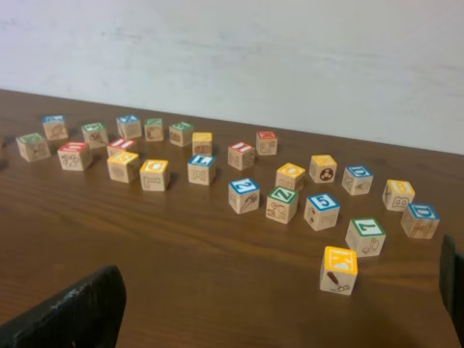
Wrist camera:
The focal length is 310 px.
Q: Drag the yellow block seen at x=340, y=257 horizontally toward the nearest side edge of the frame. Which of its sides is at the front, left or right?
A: Right
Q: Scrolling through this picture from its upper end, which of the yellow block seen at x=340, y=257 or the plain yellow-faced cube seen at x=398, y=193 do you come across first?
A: The plain yellow-faced cube
